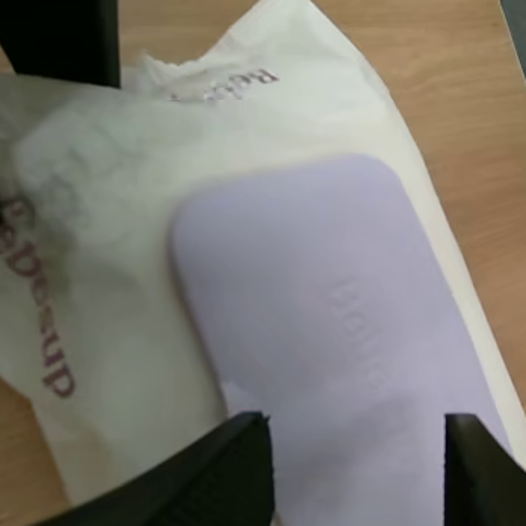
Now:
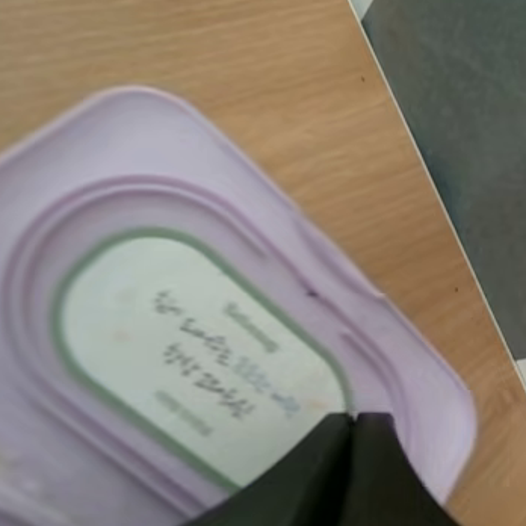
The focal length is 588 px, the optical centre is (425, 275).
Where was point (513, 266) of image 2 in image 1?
out of view
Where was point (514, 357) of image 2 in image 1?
out of view
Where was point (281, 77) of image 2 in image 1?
[446, 11]
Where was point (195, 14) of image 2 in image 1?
out of view
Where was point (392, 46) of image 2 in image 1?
[517, 3]
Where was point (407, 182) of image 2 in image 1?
[517, 102]
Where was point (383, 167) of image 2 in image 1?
[503, 87]
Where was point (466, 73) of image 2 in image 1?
out of view
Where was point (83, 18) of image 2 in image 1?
out of view
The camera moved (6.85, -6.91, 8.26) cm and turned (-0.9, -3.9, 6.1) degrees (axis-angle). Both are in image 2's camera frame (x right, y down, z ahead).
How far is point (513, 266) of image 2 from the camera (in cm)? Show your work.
In image 1: out of view, so can't triangulate
Estimated depth ≈ 22.7 cm
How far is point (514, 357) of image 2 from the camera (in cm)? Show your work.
In image 1: out of view, so can't triangulate
Estimated depth ≈ 24.1 cm
